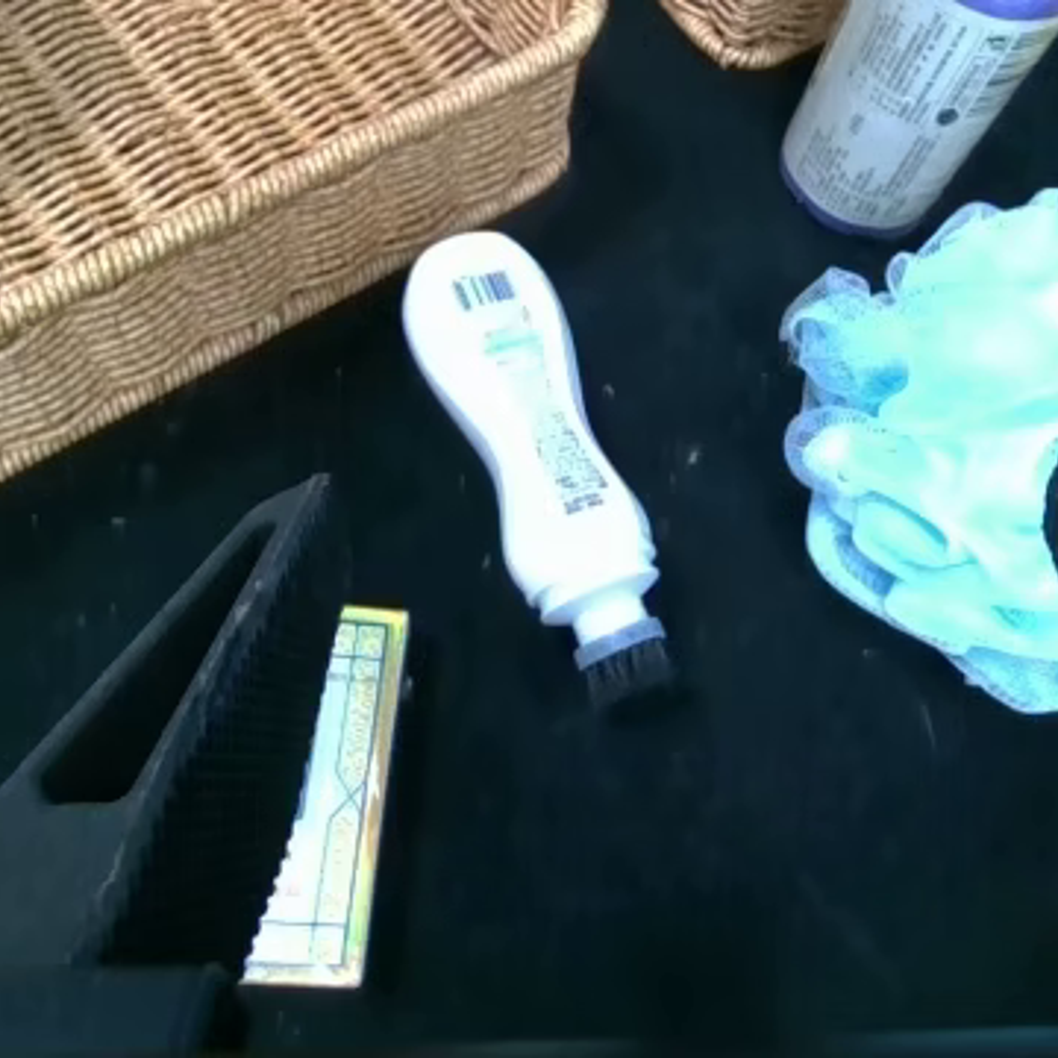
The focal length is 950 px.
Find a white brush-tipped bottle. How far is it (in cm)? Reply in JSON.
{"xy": [483, 318], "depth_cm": 28.2}
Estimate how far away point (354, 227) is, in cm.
28.8
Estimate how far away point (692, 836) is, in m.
0.274
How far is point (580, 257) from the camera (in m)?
0.338
